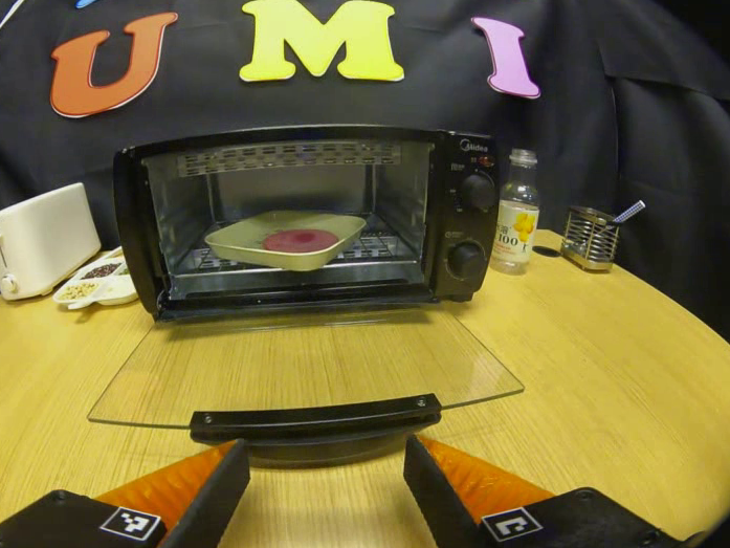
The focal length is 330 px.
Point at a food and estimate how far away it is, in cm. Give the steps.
Position in the image: (291, 241)
Endpoints: (264, 240), (338, 240)
Size in the image = 338 − 264 = 74 px
Real size ≈ 7.7 cm
Depth = focal length × real size ÷ size in the image = 330 × 7.7 ÷ 74 = 34.3 cm
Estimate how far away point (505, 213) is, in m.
0.359
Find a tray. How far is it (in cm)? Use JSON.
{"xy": [236, 241], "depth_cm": 32.8}
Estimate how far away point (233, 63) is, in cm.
44.5
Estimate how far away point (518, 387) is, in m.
0.220
